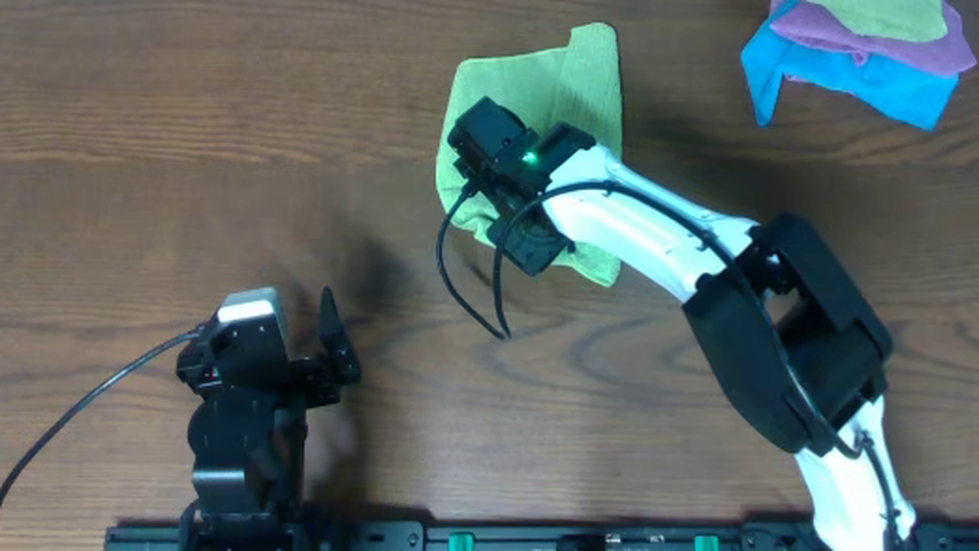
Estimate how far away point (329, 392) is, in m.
0.725
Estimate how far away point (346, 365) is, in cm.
73.7
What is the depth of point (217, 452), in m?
0.571
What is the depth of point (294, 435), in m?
0.671
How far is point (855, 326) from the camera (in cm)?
52.0
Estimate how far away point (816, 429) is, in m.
0.512
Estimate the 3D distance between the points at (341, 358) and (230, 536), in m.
0.162
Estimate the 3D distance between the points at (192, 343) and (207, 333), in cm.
1.5
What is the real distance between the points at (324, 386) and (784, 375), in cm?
39.8
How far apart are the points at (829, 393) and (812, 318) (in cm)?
4.7
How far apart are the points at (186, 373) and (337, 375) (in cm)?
12.1
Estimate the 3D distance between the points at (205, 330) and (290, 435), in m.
0.132
